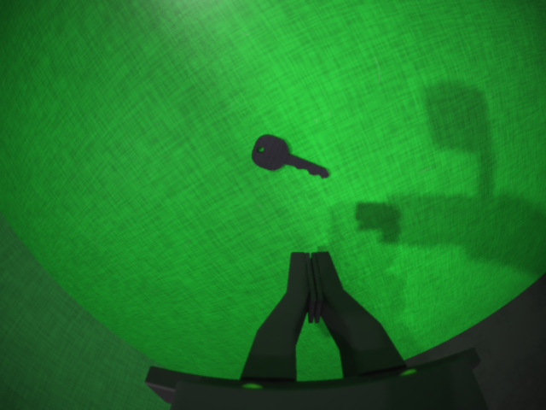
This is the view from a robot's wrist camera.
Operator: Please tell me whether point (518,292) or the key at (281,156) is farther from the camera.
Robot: Of point (518,292) and the key at (281,156), the one sitting further away is point (518,292).
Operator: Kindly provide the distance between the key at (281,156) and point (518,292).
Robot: The vector from the key at (281,156) to point (518,292) has a length of 426 millimetres.
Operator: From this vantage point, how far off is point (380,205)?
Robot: From the viewpoint of this photo, point (380,205) is 152 millimetres away.
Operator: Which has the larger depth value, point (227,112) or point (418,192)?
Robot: Of the pair point (227,112) and point (418,192), the one farther out is point (418,192).
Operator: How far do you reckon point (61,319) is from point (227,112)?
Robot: Point (61,319) and point (227,112) sit about 305 millimetres from each other.
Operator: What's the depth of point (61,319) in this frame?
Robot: From the lens, point (61,319) is about 193 millimetres away.
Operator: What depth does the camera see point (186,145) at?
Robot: Point (186,145) lies at roughly 134 millimetres from the camera.
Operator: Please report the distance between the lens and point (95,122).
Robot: The distance from the camera to point (95,122) is 124 millimetres.
